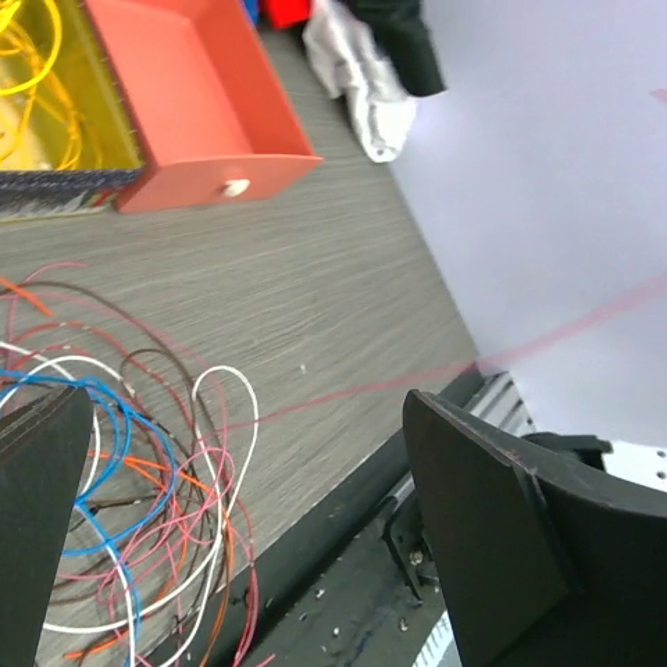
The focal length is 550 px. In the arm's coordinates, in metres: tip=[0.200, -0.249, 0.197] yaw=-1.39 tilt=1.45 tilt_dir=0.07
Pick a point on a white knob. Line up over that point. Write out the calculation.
White knob: pixel (236, 186)
Spot straight below the gripper: (5, 515)
Offset right in the picture ≈ 0.101 m
Offset up in the picture ≈ 0.251 m
Picture right, in the arm's axes = (cos(yaw), sin(yaw)) = (cos(-1.39), sin(-1.39)) = (0.180, -0.984)
Picture up, in the arm's axes = (-sin(yaw), cos(yaw)) = (0.984, 0.180)
Move = offset right * picture right + offset up * picture up = 0.101 * (0.180, -0.984) + 0.251 * (0.984, 0.180) = (0.265, -0.054) m
Target = tip + move = (0.200, -0.249) + (0.265, -0.054) = (0.465, -0.303) m
Length of the move = sqrt(0.265^2 + (-0.054)^2) = 0.270 m
Lined up before moving (within 0.02 m)? 0.270 >= 0.02, so no
